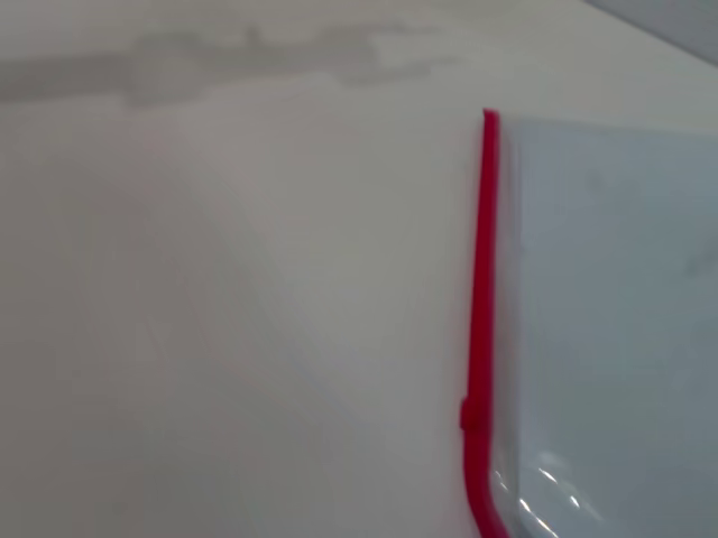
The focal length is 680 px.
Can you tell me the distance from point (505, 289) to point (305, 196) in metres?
0.11

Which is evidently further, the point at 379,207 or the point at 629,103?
the point at 629,103

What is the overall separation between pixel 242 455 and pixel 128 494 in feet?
0.12

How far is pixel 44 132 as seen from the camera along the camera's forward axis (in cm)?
37.8

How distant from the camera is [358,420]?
0.802ft

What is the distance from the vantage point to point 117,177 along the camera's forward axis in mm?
349

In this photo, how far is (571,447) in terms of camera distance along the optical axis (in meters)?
0.24

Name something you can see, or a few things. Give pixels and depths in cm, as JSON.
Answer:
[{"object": "small raised nub", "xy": [471, 414], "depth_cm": 24.7}]

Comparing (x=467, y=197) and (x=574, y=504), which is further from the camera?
(x=467, y=197)

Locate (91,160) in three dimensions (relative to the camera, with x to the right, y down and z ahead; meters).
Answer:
(-0.144, -0.058, 0.360)

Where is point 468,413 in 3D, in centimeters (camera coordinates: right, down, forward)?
(3.7, 5.2, 24.7)

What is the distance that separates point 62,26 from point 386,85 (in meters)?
0.24

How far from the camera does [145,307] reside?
28.3cm

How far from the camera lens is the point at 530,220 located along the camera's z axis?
329 mm

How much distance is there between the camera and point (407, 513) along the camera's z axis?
0.22 meters

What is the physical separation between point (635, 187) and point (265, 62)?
0.796ft

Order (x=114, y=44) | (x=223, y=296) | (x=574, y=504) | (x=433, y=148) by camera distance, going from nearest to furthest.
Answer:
(x=574, y=504) → (x=223, y=296) → (x=433, y=148) → (x=114, y=44)

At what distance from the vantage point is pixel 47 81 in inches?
16.54
